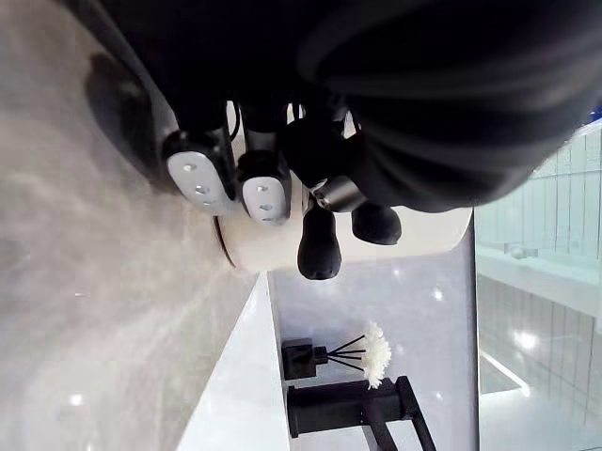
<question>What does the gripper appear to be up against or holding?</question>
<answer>A pale, cream-coloured rounded object</answer>
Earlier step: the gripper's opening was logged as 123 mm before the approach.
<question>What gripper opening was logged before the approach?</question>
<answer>123 mm</answer>
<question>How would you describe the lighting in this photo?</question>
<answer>The background is bright with shiny reflections, while the gripper area is in deep shadow.</answer>
<question>Out of the spot at pixel <148, 147> and the spot at <428, 236>, which one is the farther away?</question>
<answer>the spot at <428, 236></answer>
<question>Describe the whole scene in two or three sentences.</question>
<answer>The view appears turned on its side, with dark gripper parts and grey pads with screws in front of a pale, rounded object. A mottled grey-beige surface fills the left side. Beyond are a small black container with dark sticks and a white flower, another black item, and a bright, glossy background with white panelling.</answer>
